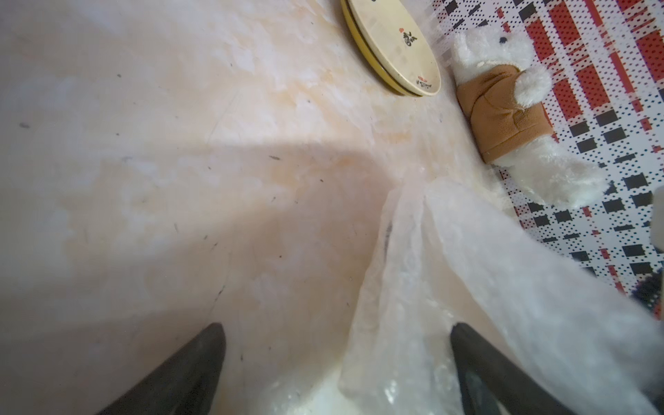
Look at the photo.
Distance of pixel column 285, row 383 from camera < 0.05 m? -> No
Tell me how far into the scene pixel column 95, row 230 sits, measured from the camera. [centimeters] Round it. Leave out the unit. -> 8
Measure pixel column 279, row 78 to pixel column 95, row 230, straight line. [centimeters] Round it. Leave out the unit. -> 12
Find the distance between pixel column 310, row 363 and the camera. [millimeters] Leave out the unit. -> 113
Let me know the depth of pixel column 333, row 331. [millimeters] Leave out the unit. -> 125
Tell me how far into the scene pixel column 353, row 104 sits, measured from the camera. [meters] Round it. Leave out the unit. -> 0.19
